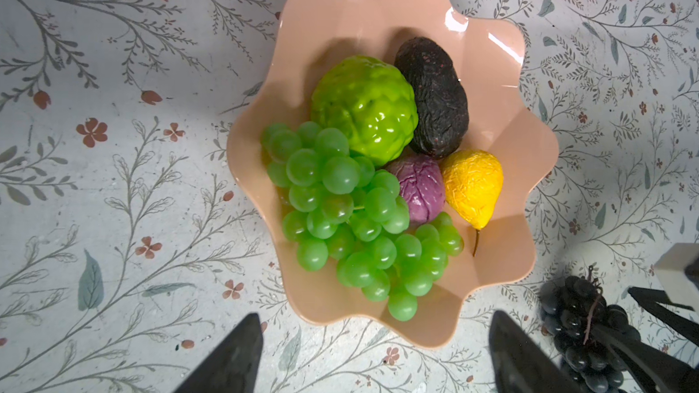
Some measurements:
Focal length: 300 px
How far should the fingers shift up or down, in the wrist frame, to be in line with the dark avocado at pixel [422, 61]? Answer: 49 mm up
How far should the fingers shift up or down, in the wrist frame, to be in line with the peach-pink fruit bowl at pixel [334, 26]? Answer: 71 mm up
How far should the fingers shift up or down, in the wrist frame, to be in line with the bumpy lime-green ball at pixel [363, 98]? Answer: 37 mm up
distance gripper fingertips→the yellow fruit? Answer: around 161 mm
In this wrist-cam shot, is the peach-pink fruit bowl at pixel [334, 26] on the left or the right side of the fingers? Answer: left
What's the spacing between the jaw tips and the purple ball at pixel [416, 172]? Answer: around 133 mm
What's the sideways correction so the jaws line up with the dark avocado? Answer: 38 mm to the right
lateral delta fingertips to the bumpy lime-green ball at pixel [363, 98] Answer: 4 mm to the left
